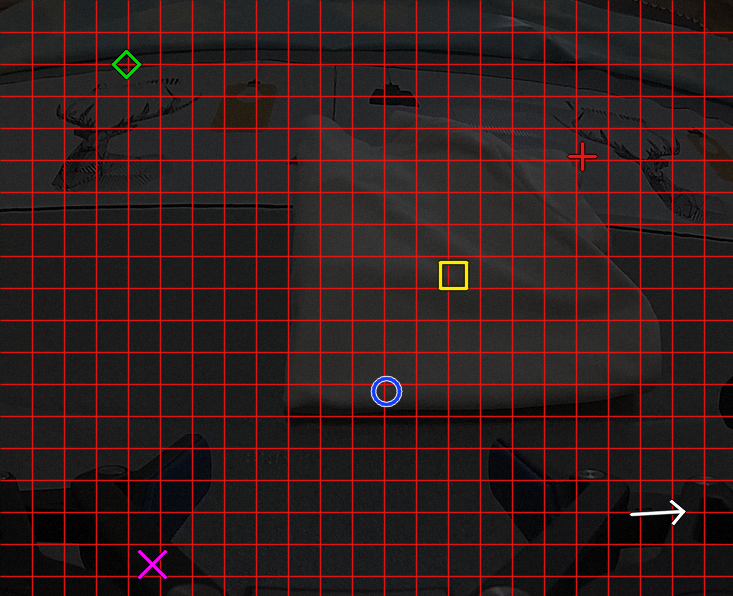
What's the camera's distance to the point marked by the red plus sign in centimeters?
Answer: Around 55.8 cm
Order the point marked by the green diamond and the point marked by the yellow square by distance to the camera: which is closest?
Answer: The point marked by the yellow square
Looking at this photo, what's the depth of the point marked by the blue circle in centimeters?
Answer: Around 31.0 cm
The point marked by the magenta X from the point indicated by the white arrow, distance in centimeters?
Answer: Around 8.9 cm
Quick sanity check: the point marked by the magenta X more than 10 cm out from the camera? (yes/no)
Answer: No
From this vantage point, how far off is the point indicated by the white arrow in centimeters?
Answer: Around 7.7 cm
